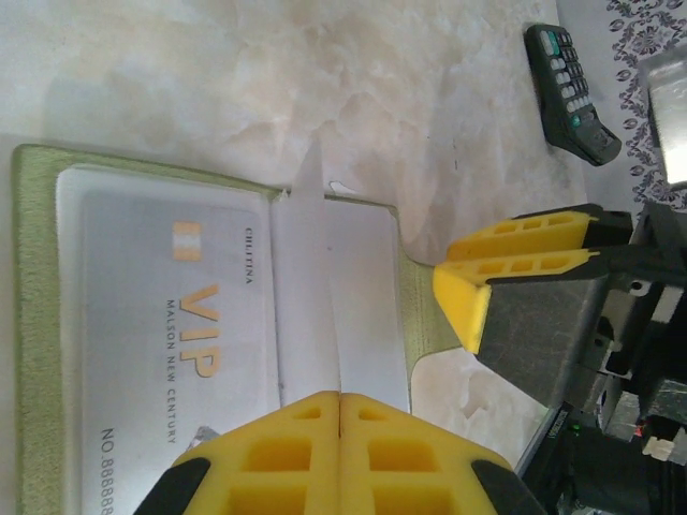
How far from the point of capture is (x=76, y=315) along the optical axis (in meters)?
0.109

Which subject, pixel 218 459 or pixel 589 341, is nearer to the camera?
pixel 218 459

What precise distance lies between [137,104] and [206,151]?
25mm

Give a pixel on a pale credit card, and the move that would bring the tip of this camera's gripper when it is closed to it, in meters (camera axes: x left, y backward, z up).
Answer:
[161, 343], offset (0.052, -0.030, 0.010)

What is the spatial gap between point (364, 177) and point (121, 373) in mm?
132

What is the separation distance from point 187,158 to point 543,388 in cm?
15.3

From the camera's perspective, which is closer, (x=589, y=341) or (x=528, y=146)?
(x=589, y=341)

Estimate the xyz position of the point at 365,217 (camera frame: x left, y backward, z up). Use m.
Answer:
(-0.013, -0.195, 0.020)

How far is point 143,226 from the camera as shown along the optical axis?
0.405ft

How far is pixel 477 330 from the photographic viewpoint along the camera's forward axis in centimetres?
16.6

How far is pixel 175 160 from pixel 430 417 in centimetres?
17.9

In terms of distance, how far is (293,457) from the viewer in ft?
0.234

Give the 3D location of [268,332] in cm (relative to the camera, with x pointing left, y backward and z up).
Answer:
(2.4, -15.0, -2.5)

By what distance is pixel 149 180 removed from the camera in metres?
0.126

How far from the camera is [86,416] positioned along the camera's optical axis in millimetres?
109

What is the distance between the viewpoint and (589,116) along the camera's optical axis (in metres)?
0.438

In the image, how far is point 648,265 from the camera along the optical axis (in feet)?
0.439

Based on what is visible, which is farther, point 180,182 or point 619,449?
point 619,449
